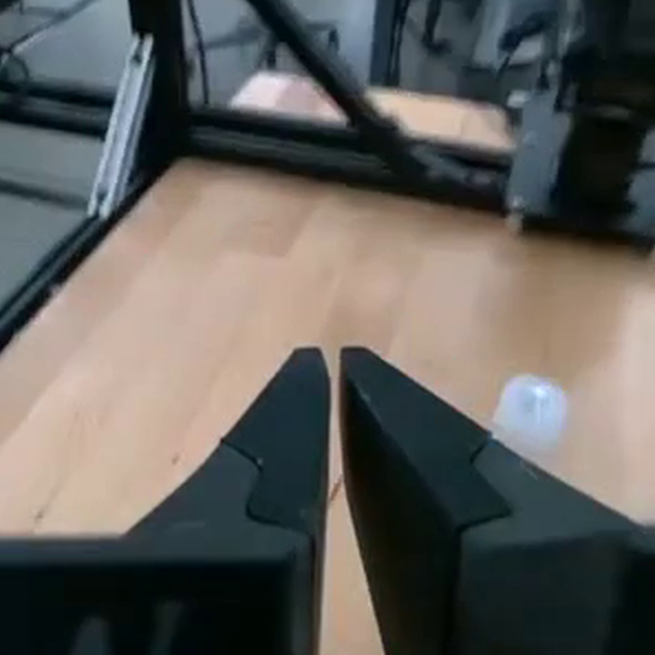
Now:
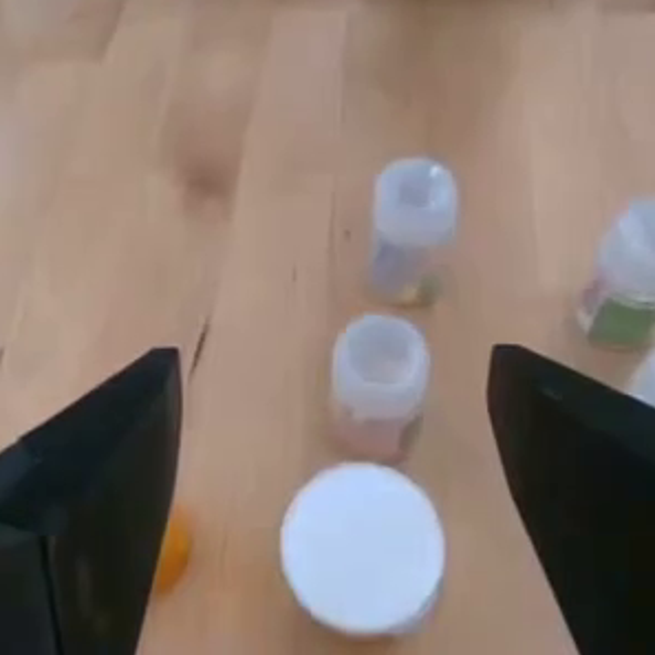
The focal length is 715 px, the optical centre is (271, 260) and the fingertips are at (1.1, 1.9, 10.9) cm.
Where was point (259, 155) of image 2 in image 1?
[403, 356]
